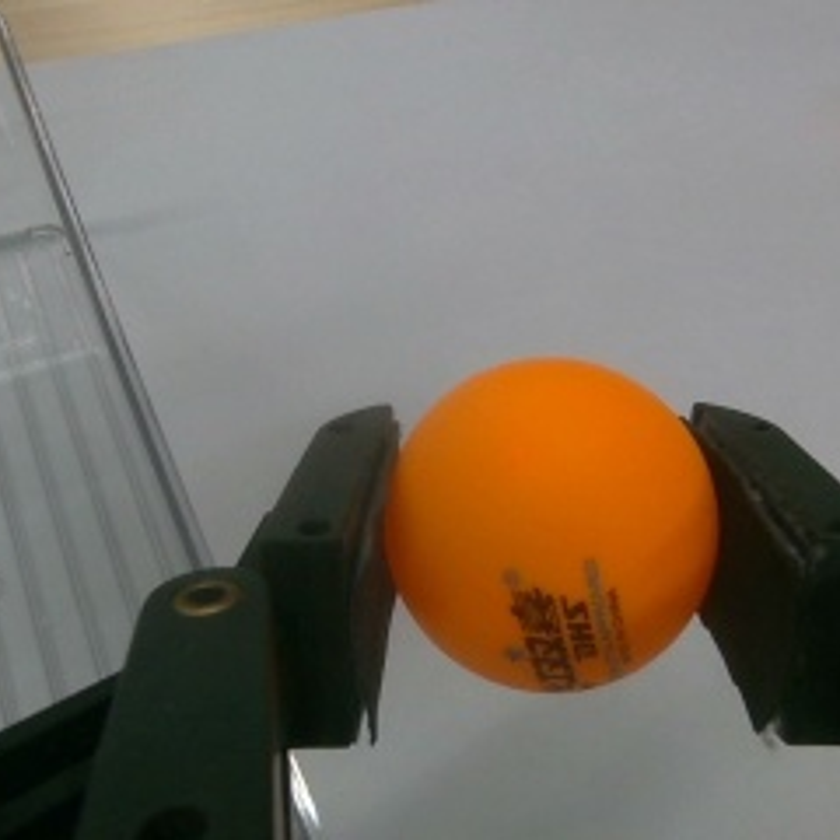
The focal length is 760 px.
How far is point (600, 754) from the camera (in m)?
0.18
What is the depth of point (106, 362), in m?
0.23
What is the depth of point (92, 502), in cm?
20.3
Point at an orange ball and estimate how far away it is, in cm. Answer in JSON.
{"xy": [554, 495], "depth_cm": 7.4}
